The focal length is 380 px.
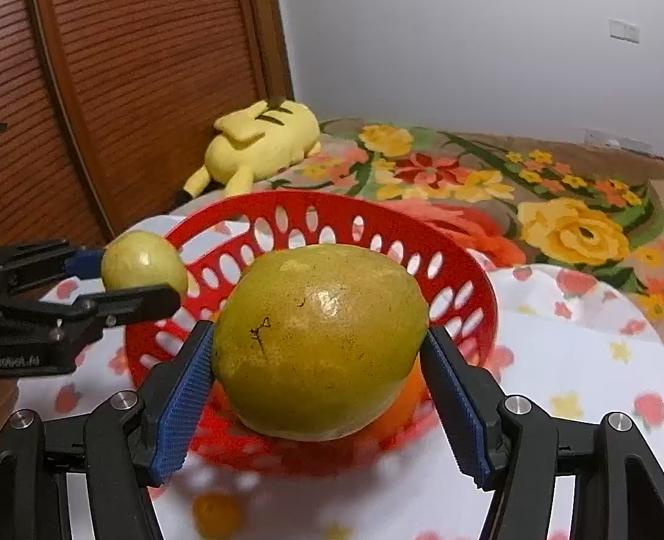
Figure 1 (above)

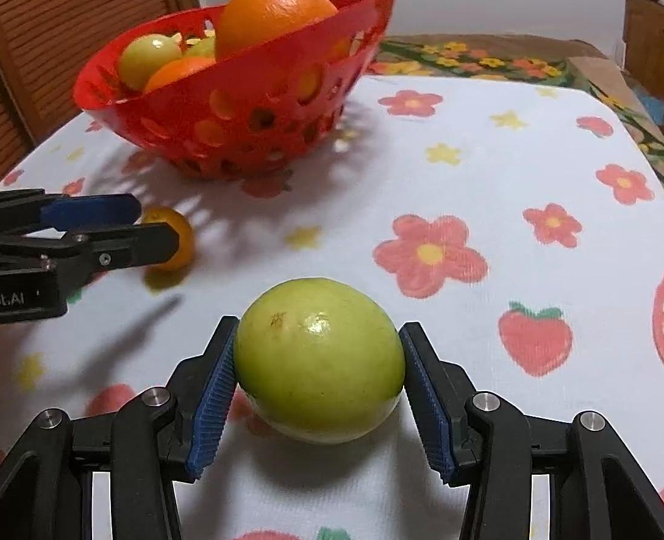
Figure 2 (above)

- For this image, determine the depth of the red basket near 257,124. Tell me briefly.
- Looks like 0.188 meters.
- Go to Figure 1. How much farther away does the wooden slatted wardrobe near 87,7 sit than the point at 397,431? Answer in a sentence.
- It's 0.394 meters farther away.
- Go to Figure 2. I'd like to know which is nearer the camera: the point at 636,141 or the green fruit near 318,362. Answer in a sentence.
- The green fruit near 318,362 is closest.
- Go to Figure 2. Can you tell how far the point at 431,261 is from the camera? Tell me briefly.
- Maybe 0.179 meters.
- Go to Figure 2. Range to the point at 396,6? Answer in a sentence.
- Its depth is about 1.666 meters.
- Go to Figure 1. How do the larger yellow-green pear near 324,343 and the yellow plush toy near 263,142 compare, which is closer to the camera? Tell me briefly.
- The larger yellow-green pear, I think.
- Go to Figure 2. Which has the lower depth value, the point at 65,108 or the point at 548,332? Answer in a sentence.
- The point at 548,332 sits closer.
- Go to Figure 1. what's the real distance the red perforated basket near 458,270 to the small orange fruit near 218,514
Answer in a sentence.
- I get 0.224 meters.
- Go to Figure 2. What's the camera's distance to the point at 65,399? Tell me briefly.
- 0.149 meters from the camera.
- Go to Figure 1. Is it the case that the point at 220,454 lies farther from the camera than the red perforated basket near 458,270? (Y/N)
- N.
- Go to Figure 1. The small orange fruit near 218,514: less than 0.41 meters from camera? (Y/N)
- Y.
